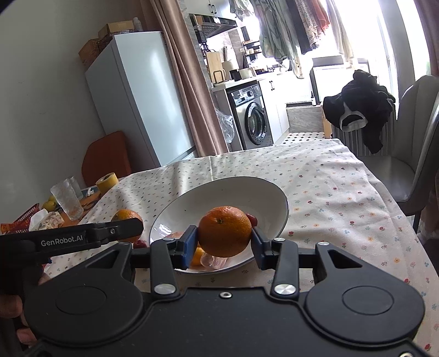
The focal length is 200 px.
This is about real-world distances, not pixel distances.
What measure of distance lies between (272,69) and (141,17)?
1.87 m

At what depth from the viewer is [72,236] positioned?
0.11 metres

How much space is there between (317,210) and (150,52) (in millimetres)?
1259

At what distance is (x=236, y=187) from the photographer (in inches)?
14.03

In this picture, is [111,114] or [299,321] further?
[111,114]

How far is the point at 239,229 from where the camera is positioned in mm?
120

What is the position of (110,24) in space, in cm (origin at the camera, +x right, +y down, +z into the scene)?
(-70.4, -95.5, 82.6)

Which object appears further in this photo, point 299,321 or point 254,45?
point 254,45

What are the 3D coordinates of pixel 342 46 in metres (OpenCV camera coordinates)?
(1.075, -1.238, 1.346)

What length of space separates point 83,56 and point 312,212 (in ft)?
5.42

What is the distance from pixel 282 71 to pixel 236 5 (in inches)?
38.52

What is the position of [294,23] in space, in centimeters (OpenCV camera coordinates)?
(66.4, -152.2, 145.1)

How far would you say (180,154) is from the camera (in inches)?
50.47

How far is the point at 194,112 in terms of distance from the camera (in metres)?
1.30

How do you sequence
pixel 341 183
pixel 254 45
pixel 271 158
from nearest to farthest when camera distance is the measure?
pixel 341 183 → pixel 271 158 → pixel 254 45

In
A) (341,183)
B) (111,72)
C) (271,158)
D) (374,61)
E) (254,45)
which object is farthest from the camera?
(254,45)

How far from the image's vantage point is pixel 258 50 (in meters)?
2.36

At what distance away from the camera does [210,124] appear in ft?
4.54

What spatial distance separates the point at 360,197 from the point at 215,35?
2.63 metres

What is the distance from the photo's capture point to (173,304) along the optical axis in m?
0.05

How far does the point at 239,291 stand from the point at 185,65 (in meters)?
1.41

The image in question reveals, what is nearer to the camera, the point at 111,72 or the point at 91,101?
the point at 111,72

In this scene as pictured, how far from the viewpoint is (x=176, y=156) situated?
125.9 cm
